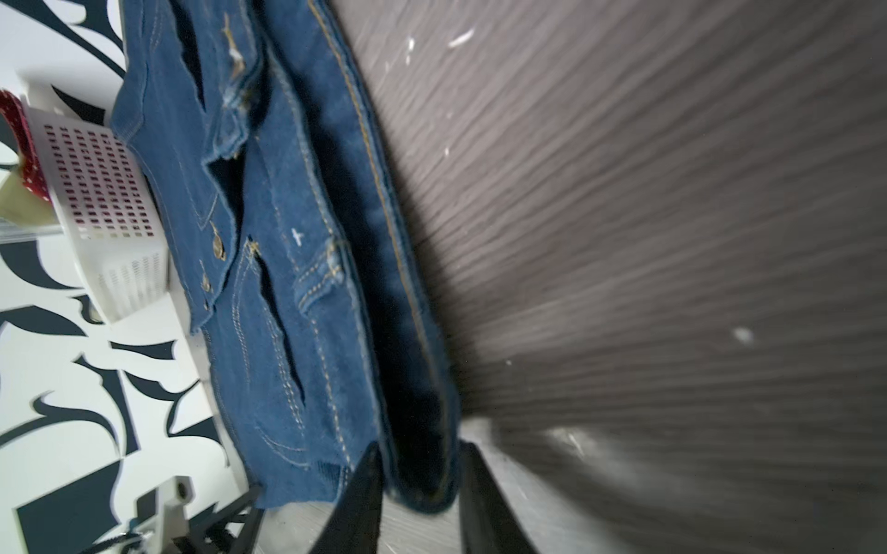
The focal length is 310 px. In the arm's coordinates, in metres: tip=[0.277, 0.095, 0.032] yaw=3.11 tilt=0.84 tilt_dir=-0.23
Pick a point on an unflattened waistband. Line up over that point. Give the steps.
Unflattened waistband: pixel (412, 336)
Going straight down, the gripper lands at: (437, 443)
Error right in the image ≈ -0.013 m
Error up in the image ≈ 0.030 m
Image right, in the arm's axes = (cos(yaw), sin(yaw)) = (cos(3.11), sin(3.11)) = (-1.000, 0.032)
Image up, in the arm's axes = (-sin(yaw), cos(yaw)) = (-0.032, -1.000)
Move = error right × image right + error up × image up = -0.013 × (-1.000, 0.032) + 0.030 × (-0.032, -1.000) = (0.012, -0.030) m
New position = tip + move = (0.277, 0.095) + (0.012, -0.030) = (0.289, 0.065) m
Distance to move = √(0.012² + (-0.030)²) = 0.032 m
Already lined up (within 0.02 m)? 0.032 ≥ 0.02, so no
